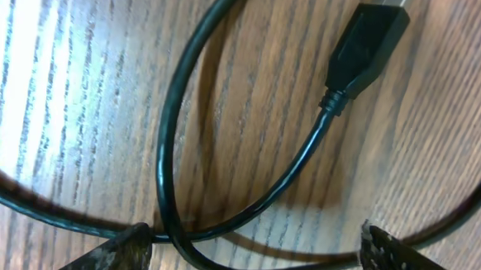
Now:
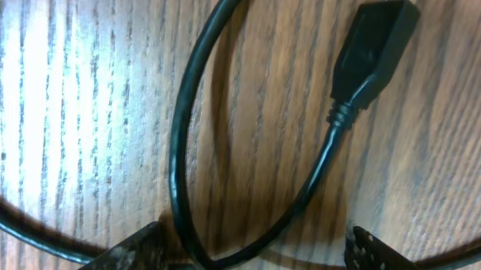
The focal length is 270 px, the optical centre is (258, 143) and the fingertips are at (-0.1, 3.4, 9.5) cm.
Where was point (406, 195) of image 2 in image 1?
[371, 184]
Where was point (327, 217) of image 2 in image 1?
[301, 199]
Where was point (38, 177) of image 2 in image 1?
[17, 141]
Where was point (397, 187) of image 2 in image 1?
[364, 176]
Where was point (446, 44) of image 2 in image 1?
[416, 52]
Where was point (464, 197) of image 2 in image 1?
[419, 189]
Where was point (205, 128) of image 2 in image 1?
[195, 107]
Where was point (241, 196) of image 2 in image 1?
[223, 175]
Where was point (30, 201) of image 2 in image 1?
[6, 165]
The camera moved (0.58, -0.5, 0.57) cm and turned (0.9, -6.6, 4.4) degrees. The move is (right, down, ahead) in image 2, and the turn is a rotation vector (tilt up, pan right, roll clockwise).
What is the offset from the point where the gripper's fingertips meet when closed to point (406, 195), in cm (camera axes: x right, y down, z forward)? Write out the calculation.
Same point in image 1: (371, 184)
Lens distortion: small
With the camera's turn undone = (371, 184) rotated by (-0.9, 6.6, -4.4) degrees = (413, 180)
Disparity in y = 180 − 195 = -15 px
Pixels from centre = 180 − 143 = 37 px
Depth = (focal length × move down − pixels from centre × move ahead) ÷ disparity = (270 × (-0.5) − 37 × 0.57) ÷ (-15) = (-135 − 21.09) ÷ (-15) = -156.09 ÷ (-15) = 10.4 cm
Right of the camera = (x − centre x) × depth ÷ focal length = (406 − 258) × 10.4 ÷ 270 = 5.7 cm
Down from the camera = (y − centre y) × depth ÷ focal length = (195 − 143) × 10.4 ÷ 270 = 2.0 cm
From the fingertips = (right, down, depth) − fingertips = (5.7, 2.0, 10.4) − (-0.1, 3.4, 9.5) = (5.8, -1.4, 0.9) cm
Between the fingers? no
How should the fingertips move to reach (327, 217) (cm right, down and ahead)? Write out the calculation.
Same point in image 1: (301, 199)
Lens distortion: small
With the camera's turn undone = (301, 199) rotated by (-0.9, 6.6, -4.4) degrees = (338, 200)
Disparity in y = 200 − 217 = -17 px
Pixels from centre = 200 − 143 = 57 px
Depth = (focal length × move down − pixels from centre × move ahead) ÷ disparity = (270 × (-0.5) − 57 × 0.57) ÷ (-17) = (-135 − 32.49) ÷ (-17) = -167.49 ÷ (-17) = 9.9 cm
Right of the camera = (x − centre x) × depth ÷ focal length = (327 − 258) × 9.9 ÷ 270 = 2.5 cm
Down from the camera = (y − centre y) × depth ÷ focal length = (217 − 143) × 9.9 ÷ 270 = 2.7 cm
From the fingertips = (right, down, depth) − fingertips = (2.5, 2.7, 9.9) − (-0.1, 3.4, 9.5) = (2.6, -0.7, 0.4) cm
Between the fingers? maybe
